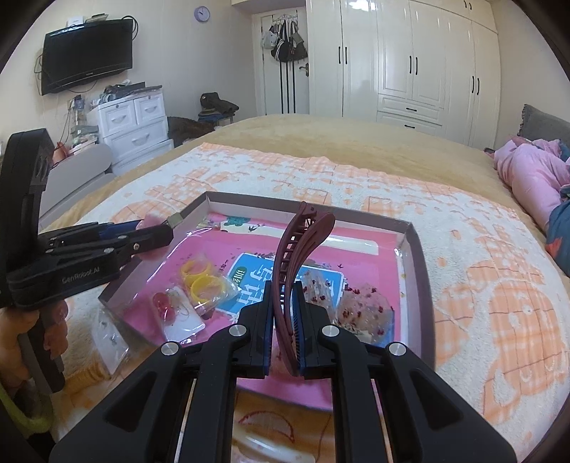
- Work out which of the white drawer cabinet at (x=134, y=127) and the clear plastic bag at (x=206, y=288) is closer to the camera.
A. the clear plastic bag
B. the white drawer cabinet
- A.
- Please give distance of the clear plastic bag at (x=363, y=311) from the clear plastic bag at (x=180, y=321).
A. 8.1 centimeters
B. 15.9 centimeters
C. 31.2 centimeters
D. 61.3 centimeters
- B.
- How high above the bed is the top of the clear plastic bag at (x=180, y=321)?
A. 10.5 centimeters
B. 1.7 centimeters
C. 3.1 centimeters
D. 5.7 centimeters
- B.
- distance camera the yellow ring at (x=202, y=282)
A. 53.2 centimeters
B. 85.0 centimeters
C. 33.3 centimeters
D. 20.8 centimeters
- D.
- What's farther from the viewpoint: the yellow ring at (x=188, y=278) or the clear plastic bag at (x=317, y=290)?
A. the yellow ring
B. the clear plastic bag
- A.
